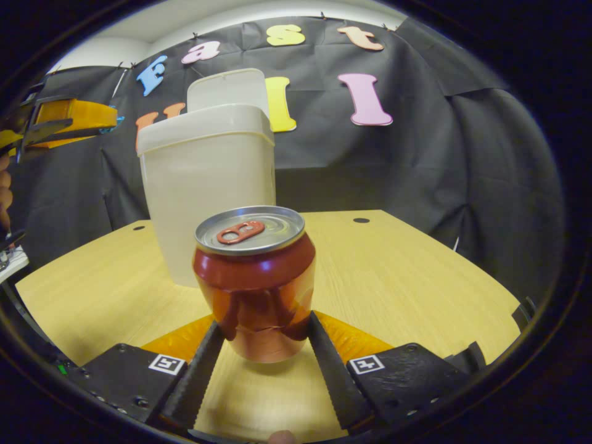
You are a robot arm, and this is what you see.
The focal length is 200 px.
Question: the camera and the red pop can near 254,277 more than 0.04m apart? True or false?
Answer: True

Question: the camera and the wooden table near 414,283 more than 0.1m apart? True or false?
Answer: True

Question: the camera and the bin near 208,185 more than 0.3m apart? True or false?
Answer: False

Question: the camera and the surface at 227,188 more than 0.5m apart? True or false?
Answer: False

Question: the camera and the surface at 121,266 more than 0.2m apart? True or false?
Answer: True

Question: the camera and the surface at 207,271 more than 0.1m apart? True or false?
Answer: False

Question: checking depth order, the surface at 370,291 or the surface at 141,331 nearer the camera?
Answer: The surface at 141,331, it seems.

